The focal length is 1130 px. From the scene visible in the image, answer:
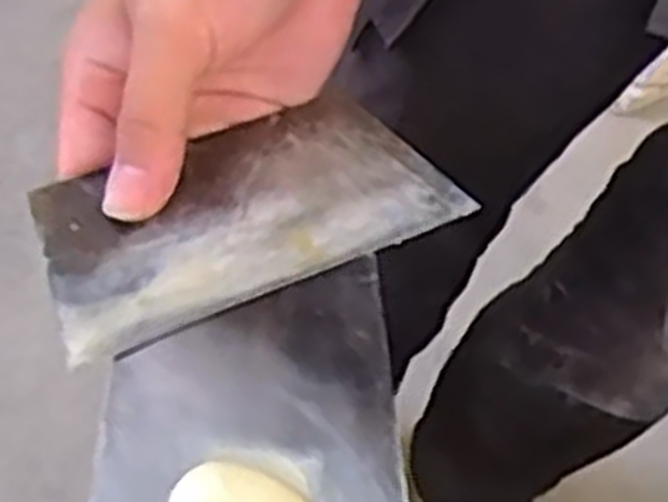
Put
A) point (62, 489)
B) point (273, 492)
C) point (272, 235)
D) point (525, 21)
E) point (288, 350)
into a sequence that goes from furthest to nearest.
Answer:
1. point (62, 489)
2. point (525, 21)
3. point (272, 235)
4. point (288, 350)
5. point (273, 492)

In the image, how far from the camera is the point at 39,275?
1.101 meters

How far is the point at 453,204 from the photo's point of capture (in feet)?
1.162

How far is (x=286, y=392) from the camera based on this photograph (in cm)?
29.3

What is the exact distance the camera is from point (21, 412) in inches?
41.09

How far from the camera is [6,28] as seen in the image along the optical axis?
131.0 centimetres

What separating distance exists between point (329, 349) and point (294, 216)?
0.054m

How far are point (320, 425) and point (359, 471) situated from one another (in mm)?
17

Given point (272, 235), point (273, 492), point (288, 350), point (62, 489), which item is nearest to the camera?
point (273, 492)

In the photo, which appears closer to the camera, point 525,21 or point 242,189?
point 242,189

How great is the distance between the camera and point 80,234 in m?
0.329

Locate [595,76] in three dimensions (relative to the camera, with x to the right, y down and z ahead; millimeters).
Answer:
(134, -90, 590)

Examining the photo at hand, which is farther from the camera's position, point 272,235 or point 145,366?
point 272,235

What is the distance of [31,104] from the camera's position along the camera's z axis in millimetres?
1213

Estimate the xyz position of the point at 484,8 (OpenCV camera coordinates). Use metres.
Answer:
(0.072, -0.117, 0.548)

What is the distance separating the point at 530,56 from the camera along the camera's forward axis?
55.9 centimetres

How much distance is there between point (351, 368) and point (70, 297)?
0.080 meters

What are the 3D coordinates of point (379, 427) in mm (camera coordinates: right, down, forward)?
(11, 44, 285)

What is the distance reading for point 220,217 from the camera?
0.340m

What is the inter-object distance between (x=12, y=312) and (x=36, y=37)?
0.374 m

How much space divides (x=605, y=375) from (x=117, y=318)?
55.3 cm

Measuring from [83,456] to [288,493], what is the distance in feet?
2.609
